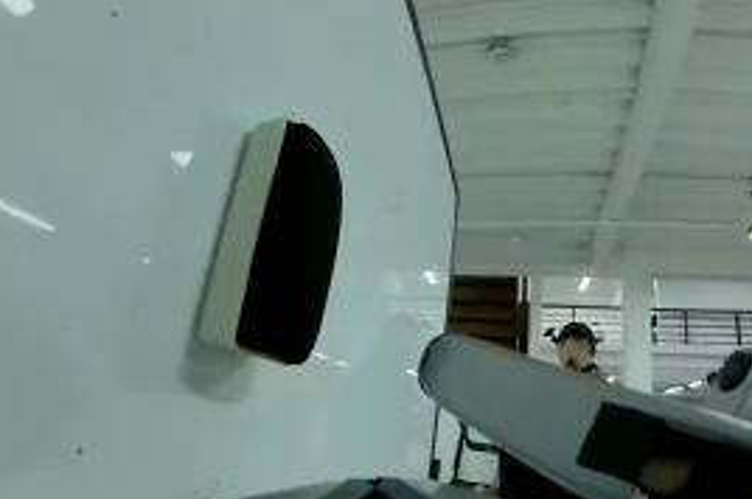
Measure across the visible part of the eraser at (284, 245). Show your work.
Real span ≈ 5.5 cm
Edge pixels: (221, 229), (335, 258)
Span in the image = √((335 − 221)² + (258 − 229)²) = 118 px
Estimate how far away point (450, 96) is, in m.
2.114
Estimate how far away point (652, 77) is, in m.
1.707
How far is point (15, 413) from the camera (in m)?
0.096
